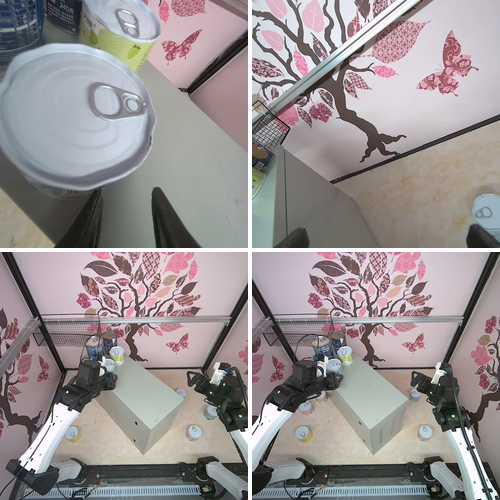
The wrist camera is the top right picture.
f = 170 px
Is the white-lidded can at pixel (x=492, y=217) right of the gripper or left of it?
Right
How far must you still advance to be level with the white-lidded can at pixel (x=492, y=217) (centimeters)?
~17.2 cm
